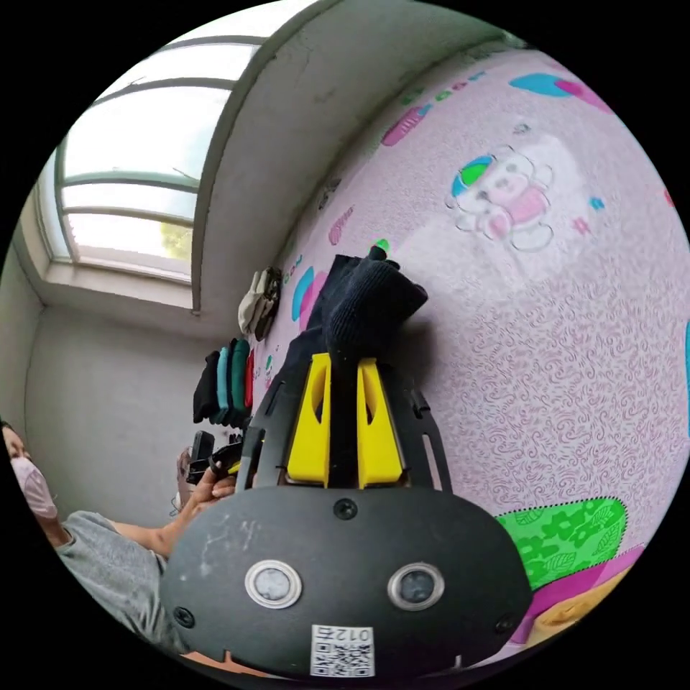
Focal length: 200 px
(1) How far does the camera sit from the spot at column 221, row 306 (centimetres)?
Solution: about 142.4 centimetres
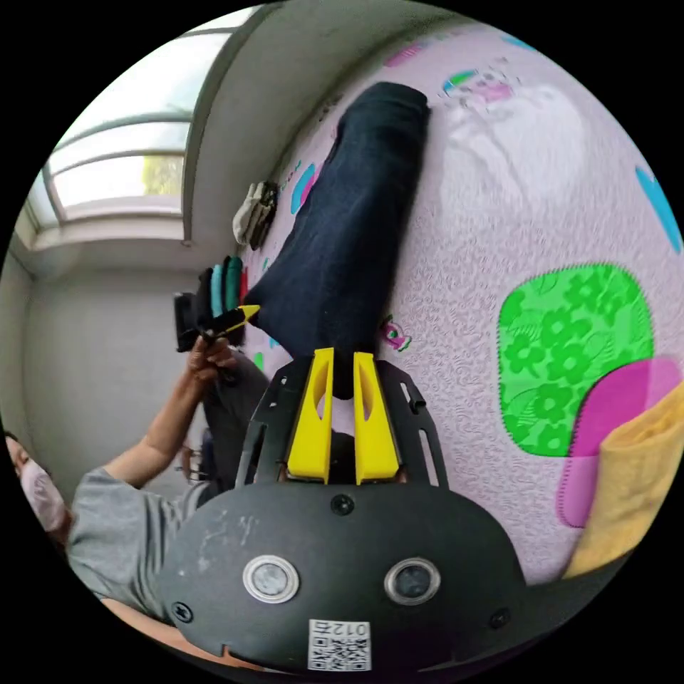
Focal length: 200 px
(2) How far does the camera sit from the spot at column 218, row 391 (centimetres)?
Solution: about 45.4 centimetres
